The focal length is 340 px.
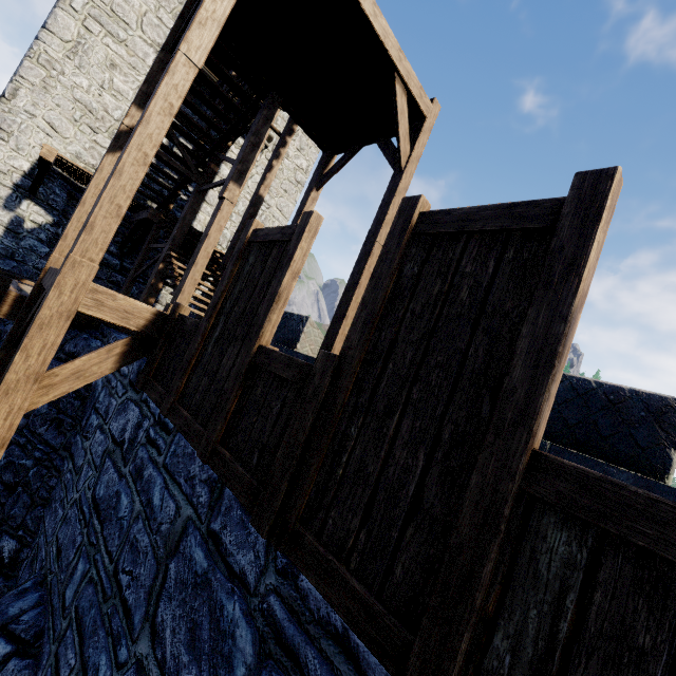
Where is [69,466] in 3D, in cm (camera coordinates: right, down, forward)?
(-398, 190, 500)

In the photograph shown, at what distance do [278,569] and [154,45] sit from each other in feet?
53.5

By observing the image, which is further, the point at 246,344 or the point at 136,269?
the point at 136,269

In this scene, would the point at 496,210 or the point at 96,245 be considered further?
the point at 96,245

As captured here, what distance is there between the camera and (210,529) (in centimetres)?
240

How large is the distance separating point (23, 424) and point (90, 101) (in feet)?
34.9

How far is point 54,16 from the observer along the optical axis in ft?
33.2

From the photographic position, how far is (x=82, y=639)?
2998 mm

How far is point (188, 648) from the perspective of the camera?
213 centimetres

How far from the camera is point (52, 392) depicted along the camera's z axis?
11.8ft

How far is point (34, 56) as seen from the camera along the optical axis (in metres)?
9.97

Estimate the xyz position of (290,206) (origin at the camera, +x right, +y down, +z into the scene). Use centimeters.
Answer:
(-230, -643, 1653)

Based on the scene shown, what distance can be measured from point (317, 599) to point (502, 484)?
1.12 metres

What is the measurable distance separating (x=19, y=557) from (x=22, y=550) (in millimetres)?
79

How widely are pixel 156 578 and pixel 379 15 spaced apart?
26.0ft

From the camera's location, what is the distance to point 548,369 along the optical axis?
4.25 ft

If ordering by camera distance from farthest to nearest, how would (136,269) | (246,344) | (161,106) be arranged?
(136,269) → (161,106) → (246,344)

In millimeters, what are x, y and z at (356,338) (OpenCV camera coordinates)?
(110, 3, 2008)

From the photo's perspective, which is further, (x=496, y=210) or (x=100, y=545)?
(x=100, y=545)

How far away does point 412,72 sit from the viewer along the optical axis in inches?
244

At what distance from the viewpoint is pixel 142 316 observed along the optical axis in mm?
3969

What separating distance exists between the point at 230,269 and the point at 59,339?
191cm

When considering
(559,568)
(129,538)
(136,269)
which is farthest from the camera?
(136,269)
